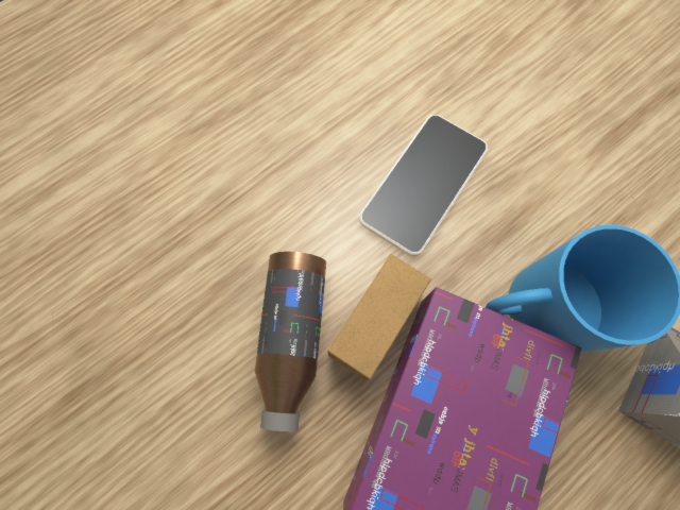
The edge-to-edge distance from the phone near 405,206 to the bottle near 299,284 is 6cm.
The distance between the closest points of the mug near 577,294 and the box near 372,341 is 5cm.
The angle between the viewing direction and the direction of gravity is 16°.
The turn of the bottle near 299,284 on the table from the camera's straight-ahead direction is 3°.
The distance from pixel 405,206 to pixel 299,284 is 14cm.
